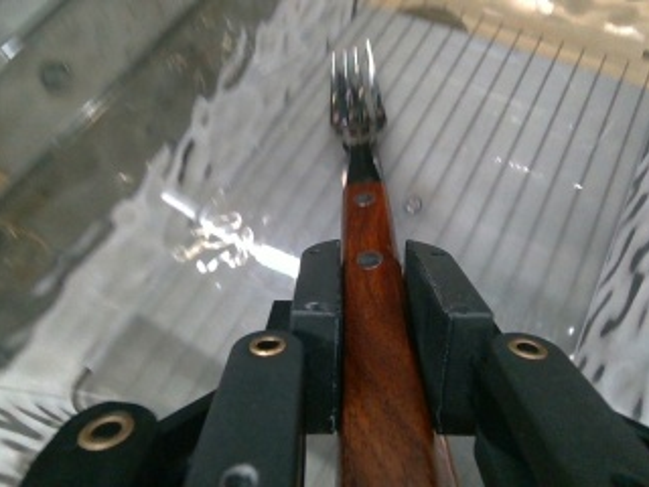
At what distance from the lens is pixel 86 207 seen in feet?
0.56

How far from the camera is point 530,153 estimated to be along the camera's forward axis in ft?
0.61

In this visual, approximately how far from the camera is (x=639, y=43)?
202 mm

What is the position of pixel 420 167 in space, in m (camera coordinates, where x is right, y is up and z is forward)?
(0.041, 0.033, 0.188)

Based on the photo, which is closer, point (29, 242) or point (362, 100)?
point (29, 242)

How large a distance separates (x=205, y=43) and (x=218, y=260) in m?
0.10

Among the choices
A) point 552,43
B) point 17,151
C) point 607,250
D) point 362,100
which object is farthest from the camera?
point 552,43

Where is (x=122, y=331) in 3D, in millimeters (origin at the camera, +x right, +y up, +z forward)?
(-76, -33, 166)

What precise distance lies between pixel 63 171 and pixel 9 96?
0.03 m

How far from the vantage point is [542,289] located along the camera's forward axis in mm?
163

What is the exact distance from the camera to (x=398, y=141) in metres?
0.19

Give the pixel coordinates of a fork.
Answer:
[359,153]

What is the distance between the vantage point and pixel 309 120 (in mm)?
201

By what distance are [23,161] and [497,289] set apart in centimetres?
16.8

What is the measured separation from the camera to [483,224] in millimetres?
176

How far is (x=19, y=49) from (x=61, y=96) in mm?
19

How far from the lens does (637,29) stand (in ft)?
0.66

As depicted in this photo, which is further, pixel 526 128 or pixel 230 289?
pixel 526 128
